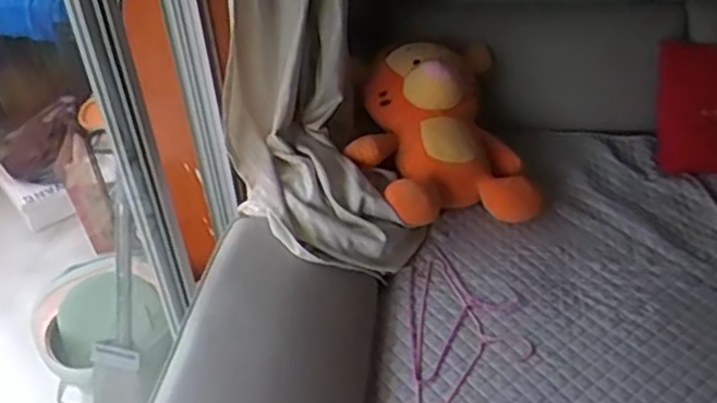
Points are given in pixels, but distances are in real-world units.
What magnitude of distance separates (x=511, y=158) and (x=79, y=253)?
55.54 inches

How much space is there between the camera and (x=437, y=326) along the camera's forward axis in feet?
4.713

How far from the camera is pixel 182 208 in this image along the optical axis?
190.8cm

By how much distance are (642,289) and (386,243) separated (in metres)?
0.554

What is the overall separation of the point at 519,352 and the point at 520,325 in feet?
0.247

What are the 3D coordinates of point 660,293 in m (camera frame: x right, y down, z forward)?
(0.641, 0.195, 1.495)

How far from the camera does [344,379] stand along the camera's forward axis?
4.495 ft

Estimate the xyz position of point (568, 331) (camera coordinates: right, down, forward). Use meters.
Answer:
(0.422, 0.262, 1.421)

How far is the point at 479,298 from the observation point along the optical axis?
4.920ft

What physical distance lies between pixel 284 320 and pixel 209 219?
0.633 metres

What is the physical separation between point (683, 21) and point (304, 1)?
3.708ft

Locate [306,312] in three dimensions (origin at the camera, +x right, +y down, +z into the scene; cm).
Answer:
(-10.1, 21.6, 139.3)

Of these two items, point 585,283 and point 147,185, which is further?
point 585,283

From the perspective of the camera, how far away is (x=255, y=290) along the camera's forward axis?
1341 millimetres

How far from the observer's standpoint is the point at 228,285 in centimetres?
130.5

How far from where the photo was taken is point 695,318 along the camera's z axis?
1430 millimetres

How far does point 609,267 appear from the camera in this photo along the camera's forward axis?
156.5 centimetres

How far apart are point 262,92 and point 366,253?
0.426 metres

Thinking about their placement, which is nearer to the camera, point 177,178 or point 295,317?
point 295,317

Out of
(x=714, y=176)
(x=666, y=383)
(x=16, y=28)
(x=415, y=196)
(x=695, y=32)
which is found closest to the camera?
(x=666, y=383)

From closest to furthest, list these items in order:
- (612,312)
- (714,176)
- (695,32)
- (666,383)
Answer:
(666,383)
(612,312)
(714,176)
(695,32)

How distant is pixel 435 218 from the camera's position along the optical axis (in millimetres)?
1690

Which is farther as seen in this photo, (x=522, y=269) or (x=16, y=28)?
(x=16, y=28)
